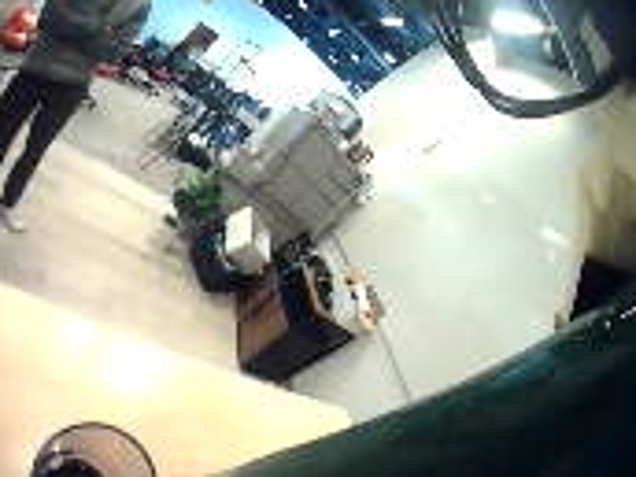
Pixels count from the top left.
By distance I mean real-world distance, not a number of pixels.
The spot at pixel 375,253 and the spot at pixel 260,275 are 0.9 m apart.
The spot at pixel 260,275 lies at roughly 2.1 m from the camera.
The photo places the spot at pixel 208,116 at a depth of 3.7 m.
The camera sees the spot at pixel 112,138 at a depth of 2.6 m.
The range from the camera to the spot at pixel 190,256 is 2.1 m.
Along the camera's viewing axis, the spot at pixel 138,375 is 0.4 m out.
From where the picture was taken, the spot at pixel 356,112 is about 2.2 m away.
